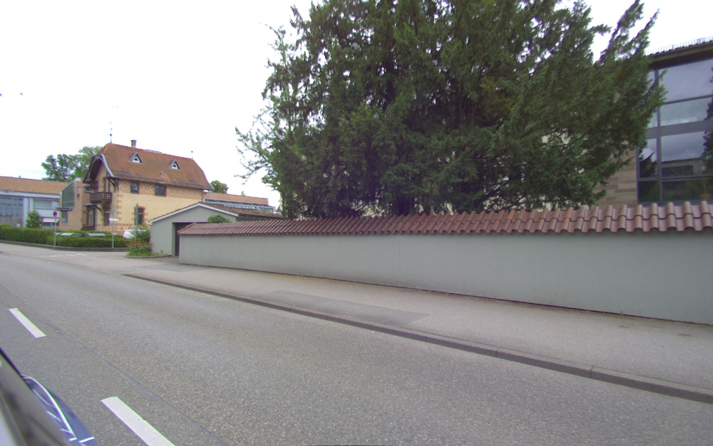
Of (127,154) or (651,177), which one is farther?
(127,154)

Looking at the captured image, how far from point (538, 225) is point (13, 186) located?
85468 millimetres

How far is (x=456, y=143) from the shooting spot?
934cm

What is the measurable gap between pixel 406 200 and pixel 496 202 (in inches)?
147

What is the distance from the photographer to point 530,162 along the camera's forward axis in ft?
30.5

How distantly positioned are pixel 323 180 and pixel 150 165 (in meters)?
42.5

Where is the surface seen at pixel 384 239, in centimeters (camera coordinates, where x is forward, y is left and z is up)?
(956, -88, -45)

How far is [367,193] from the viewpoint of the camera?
11.0 metres

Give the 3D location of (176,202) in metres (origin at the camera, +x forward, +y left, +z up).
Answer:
(46.83, 21.97, 2.43)

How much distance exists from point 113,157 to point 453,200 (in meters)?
44.6

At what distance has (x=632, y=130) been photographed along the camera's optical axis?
877 cm

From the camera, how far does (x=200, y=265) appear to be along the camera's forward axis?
15.9 metres

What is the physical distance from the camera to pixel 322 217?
13658 millimetres

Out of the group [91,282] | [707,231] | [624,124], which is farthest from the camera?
[91,282]

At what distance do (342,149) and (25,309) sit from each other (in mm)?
8332

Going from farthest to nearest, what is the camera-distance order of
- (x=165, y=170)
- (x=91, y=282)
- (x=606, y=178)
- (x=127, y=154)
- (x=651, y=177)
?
1. (x=165, y=170)
2. (x=127, y=154)
3. (x=651, y=177)
4. (x=91, y=282)
5. (x=606, y=178)

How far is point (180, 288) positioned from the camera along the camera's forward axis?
33.8 ft

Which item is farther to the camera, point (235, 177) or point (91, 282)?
point (235, 177)

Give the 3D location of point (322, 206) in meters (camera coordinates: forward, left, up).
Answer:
(13.01, 0.99, 0.54)

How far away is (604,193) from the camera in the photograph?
8555mm

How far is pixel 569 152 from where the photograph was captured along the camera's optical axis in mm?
8490

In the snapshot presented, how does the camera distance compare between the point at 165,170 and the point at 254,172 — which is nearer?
the point at 254,172

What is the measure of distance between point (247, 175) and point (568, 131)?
17538 mm
